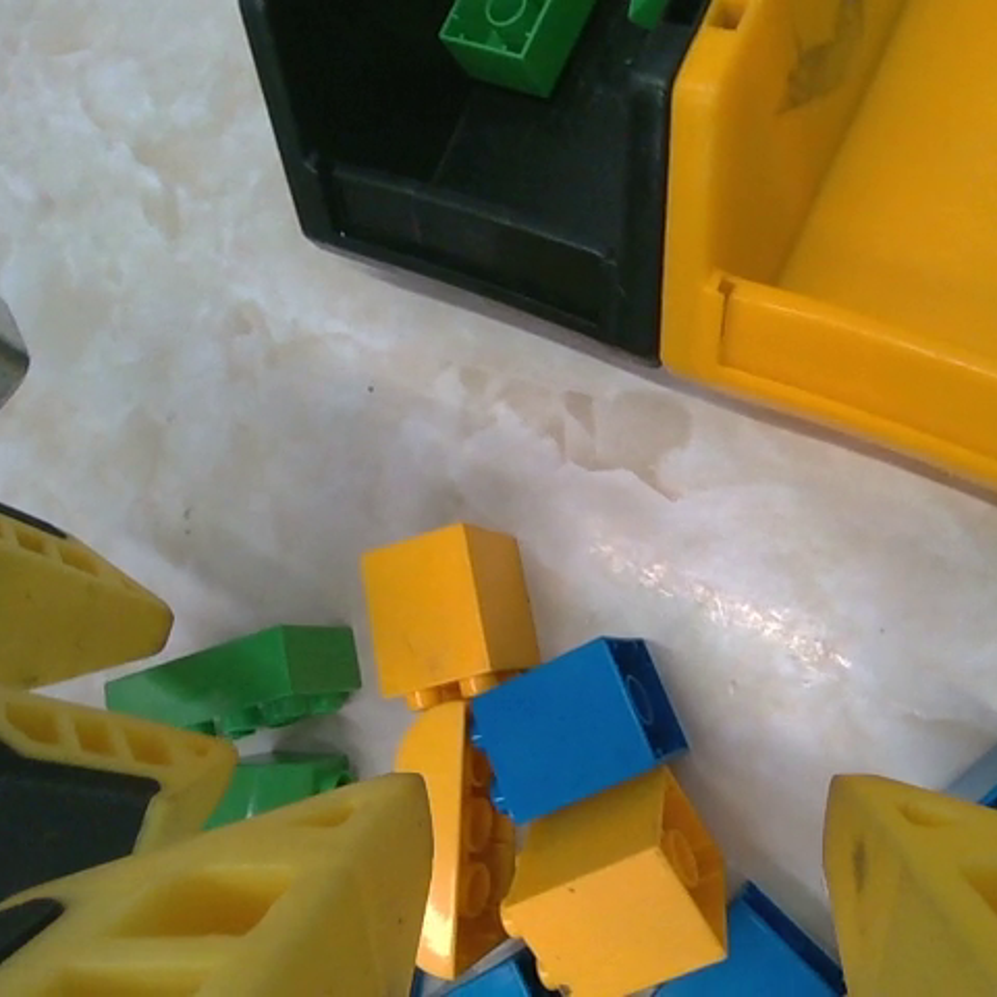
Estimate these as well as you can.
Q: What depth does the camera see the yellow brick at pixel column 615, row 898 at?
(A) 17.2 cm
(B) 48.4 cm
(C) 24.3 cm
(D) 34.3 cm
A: (A) 17.2 cm
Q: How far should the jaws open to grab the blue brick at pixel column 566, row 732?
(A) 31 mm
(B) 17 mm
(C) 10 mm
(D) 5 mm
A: (A) 31 mm
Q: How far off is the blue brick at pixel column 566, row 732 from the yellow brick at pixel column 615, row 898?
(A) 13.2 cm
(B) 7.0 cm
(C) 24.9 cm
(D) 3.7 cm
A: (D) 3.7 cm
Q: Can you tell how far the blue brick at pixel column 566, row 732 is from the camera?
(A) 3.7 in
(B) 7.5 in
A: (B) 7.5 in
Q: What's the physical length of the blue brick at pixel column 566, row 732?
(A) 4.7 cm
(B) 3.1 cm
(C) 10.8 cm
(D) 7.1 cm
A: (A) 4.7 cm
